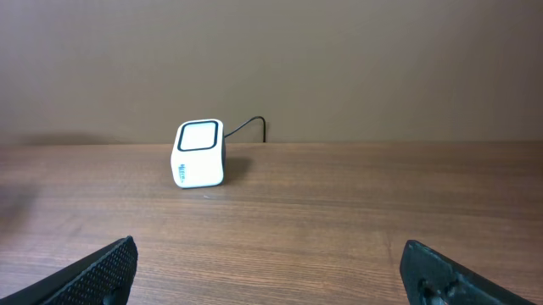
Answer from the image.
- How wide does the hand have to open to take the white rounded-square barcode scanner?
a) 9 cm
b) 5 cm
- a)
- Need depth of the white rounded-square barcode scanner from the camera.
a) 23 cm
b) 11 cm
c) 100 cm
d) 48 cm
- d)
